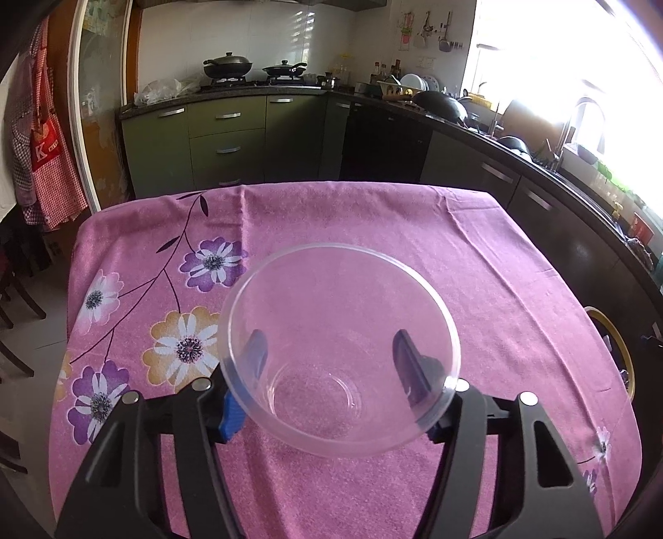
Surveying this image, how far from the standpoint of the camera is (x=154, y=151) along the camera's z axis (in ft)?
3.576

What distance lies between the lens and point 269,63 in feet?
4.608

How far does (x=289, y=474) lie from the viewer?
0.338ft

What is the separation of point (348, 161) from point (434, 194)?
1.172 m

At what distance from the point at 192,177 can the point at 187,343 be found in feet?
5.001

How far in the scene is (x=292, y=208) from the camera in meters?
0.266

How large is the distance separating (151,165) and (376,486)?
166.3 cm

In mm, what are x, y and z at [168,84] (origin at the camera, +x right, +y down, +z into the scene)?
(-1035, -1208, 1052)

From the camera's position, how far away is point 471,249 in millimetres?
275

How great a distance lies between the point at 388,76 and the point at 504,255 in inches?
60.93

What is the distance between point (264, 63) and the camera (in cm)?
138.7

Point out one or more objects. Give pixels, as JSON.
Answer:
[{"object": "clear plastic cup", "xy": [338, 364]}]

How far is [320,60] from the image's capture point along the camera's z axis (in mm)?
1545

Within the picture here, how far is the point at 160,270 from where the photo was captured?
19.5 cm

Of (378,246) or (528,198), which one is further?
(528,198)

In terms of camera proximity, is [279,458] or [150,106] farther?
[150,106]

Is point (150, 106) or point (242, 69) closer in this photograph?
point (150, 106)

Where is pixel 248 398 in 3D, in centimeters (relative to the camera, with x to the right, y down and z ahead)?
(-2.2, 3.5, 6.2)
